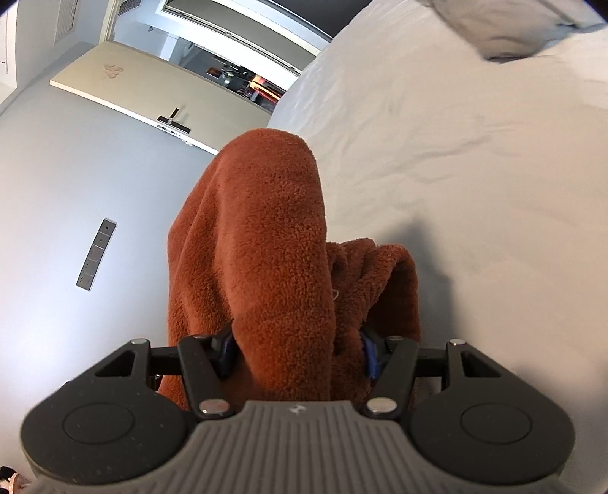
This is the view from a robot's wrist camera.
Of the spot at [496, 146] and the spot at [388, 315], which is a longer way from the camera? Reply in plain English.
It's the spot at [496, 146].
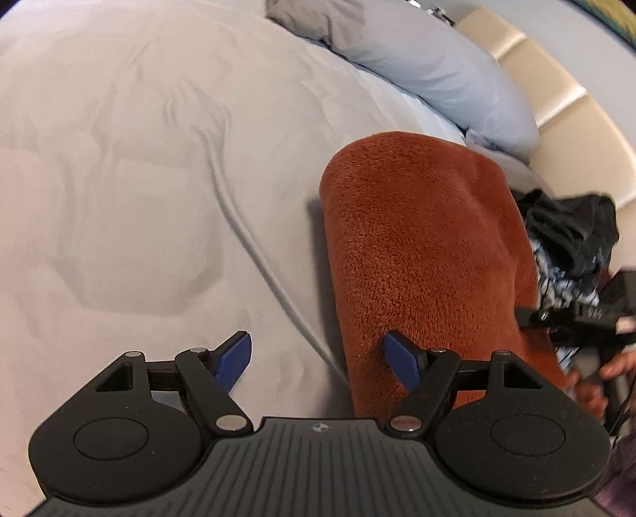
Of the spot at [419, 195] and the spot at [430, 95], which is a longer way from the camera? Reply in plain English.
It's the spot at [430, 95].
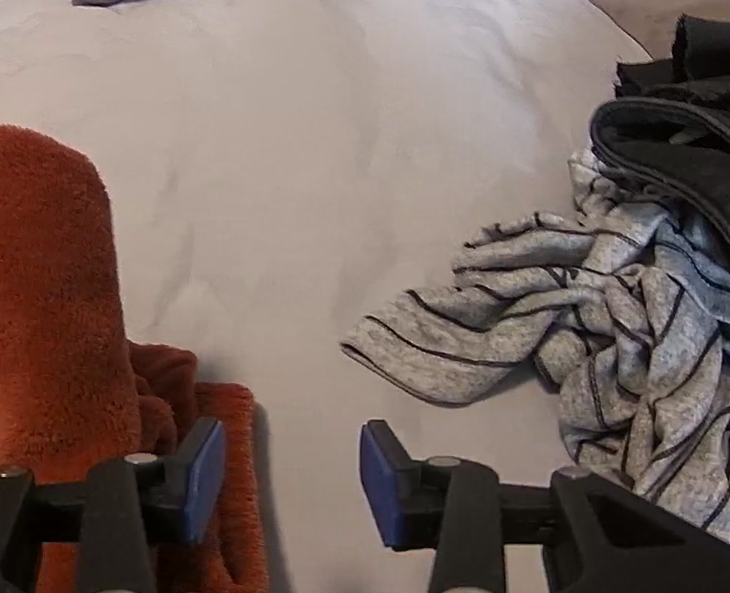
Of the spot at [445, 423] and the spot at [247, 198], which is a longer way from the camera? Reply in plain English.
It's the spot at [247, 198].
